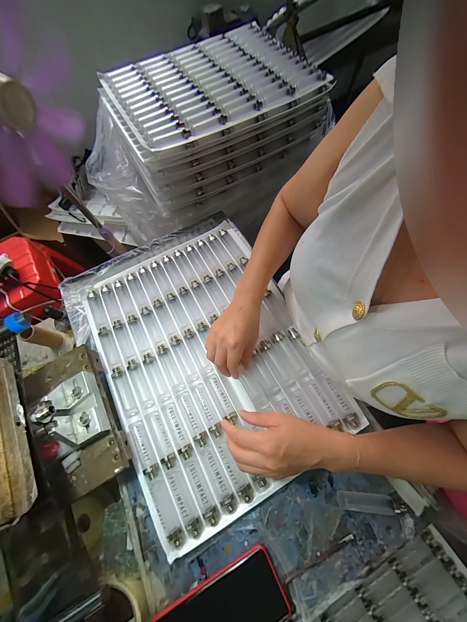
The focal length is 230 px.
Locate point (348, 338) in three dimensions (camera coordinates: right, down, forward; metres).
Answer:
(0.129, 0.031, 0.255)

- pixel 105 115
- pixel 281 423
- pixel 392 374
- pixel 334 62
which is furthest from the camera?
pixel 334 62

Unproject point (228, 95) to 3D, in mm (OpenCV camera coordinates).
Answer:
(-11, -465, 491)

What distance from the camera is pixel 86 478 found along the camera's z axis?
0.999ft

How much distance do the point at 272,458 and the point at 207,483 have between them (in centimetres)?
12.3

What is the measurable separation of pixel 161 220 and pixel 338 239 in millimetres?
450

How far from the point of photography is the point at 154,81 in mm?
531

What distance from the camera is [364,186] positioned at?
0.675ft

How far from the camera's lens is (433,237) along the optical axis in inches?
7.22

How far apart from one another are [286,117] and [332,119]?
20.9 cm

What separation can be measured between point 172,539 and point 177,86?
84.0 centimetres

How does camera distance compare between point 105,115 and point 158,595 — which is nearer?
point 158,595

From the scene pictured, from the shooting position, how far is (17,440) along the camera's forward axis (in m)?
0.244

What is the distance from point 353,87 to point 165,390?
181.9cm

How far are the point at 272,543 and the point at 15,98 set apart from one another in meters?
0.967

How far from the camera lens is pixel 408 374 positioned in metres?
0.213

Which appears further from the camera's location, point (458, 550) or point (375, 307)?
point (458, 550)

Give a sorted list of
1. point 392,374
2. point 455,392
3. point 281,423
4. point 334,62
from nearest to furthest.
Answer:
1. point 455,392
2. point 392,374
3. point 281,423
4. point 334,62

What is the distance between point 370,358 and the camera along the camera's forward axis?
236 millimetres

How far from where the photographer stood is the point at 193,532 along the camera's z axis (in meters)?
0.303

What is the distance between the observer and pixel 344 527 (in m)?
0.314

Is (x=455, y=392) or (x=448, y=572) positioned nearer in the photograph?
(x=455, y=392)

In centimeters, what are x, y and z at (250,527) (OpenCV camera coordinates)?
(2.3, 30.0, 31.6)
